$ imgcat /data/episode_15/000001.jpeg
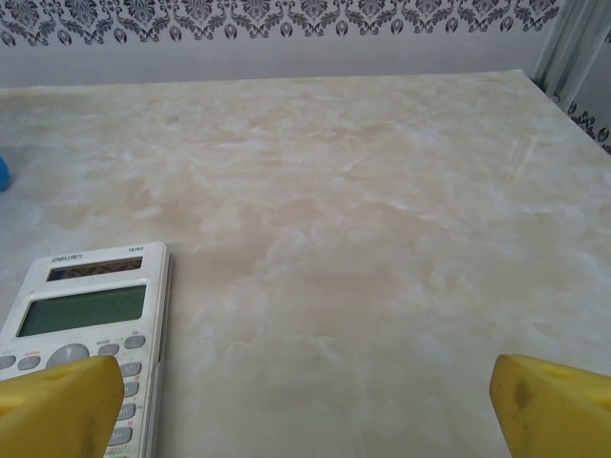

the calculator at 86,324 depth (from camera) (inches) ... 7.2
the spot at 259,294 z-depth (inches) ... 8.4
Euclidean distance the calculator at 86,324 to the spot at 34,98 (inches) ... 13.0
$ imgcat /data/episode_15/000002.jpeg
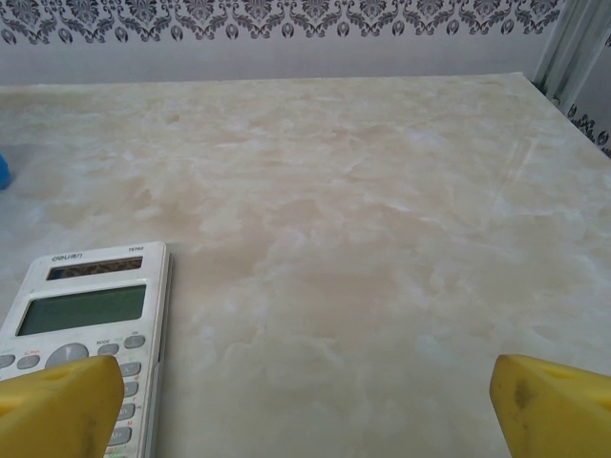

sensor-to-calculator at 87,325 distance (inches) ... 7.2
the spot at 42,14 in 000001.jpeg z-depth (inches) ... 15.1
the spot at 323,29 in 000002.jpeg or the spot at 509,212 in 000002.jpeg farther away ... spot at 323,29 in 000002.jpeg
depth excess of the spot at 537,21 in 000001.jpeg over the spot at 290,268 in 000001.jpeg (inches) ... 7.0
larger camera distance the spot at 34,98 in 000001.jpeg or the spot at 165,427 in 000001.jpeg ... spot at 34,98 in 000001.jpeg
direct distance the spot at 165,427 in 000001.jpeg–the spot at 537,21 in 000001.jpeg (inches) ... 19.8
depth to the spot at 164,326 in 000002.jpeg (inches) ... 7.5
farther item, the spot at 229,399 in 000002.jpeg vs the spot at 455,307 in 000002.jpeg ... spot at 455,307 in 000002.jpeg
